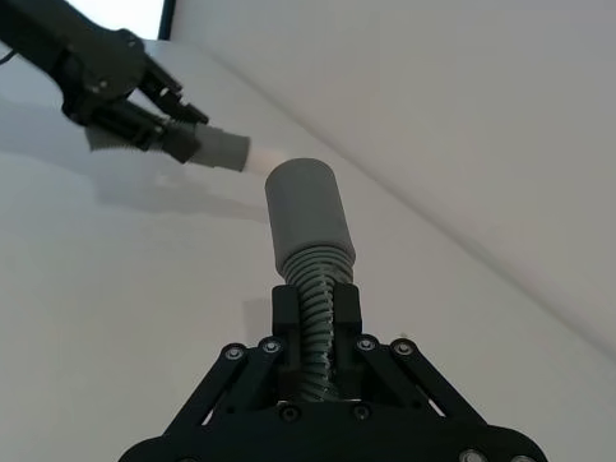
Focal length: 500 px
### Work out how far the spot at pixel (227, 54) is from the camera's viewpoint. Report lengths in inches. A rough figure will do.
Approx. 36 inches

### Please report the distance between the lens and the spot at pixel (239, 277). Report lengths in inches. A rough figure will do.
Approx. 14 inches

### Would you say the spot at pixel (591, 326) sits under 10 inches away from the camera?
No

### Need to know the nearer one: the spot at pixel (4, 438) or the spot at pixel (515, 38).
The spot at pixel (4, 438)

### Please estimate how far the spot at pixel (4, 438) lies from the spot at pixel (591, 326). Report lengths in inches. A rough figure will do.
Approx. 20 inches

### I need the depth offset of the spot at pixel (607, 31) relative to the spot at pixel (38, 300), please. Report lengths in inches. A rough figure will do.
Approx. 6 inches

